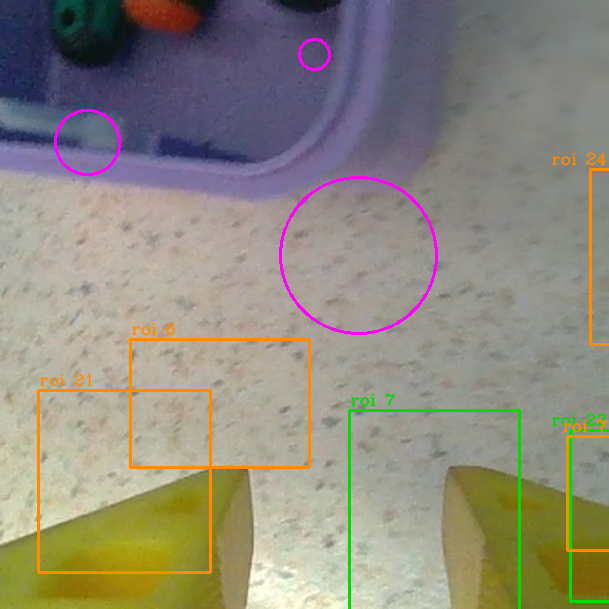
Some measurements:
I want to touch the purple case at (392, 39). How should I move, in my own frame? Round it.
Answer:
1 centimetre right, then 5 centimetres up, then 6 centimetres forward
